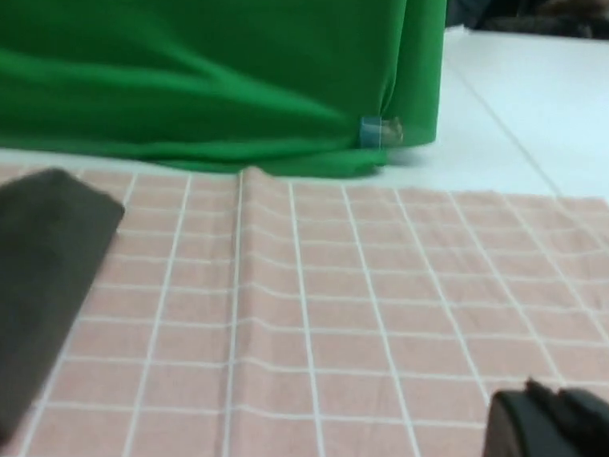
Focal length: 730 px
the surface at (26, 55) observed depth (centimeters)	64.6
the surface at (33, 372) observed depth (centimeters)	37.6
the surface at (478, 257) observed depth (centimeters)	55.9
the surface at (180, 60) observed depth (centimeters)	65.2
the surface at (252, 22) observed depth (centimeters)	63.9
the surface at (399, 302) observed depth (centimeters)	49.3
